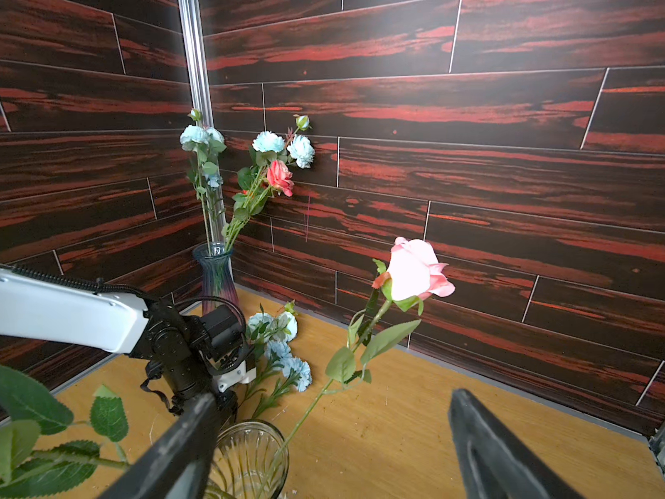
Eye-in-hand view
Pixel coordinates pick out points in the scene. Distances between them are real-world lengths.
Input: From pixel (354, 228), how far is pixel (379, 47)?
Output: 36.7cm.
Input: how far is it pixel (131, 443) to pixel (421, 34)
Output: 88.5cm.
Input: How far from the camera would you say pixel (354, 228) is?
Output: 72.1cm.
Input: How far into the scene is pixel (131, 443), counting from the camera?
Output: 51.1cm.
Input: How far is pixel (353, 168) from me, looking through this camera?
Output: 66.6cm.
